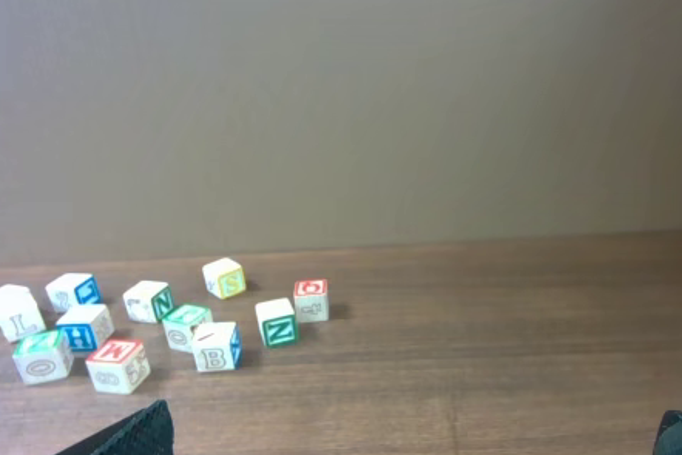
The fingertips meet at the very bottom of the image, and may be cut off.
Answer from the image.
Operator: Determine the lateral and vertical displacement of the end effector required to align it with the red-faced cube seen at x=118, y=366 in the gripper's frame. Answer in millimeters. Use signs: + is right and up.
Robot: [-228, -167]
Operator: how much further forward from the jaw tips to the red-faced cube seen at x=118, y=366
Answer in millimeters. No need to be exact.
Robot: 236
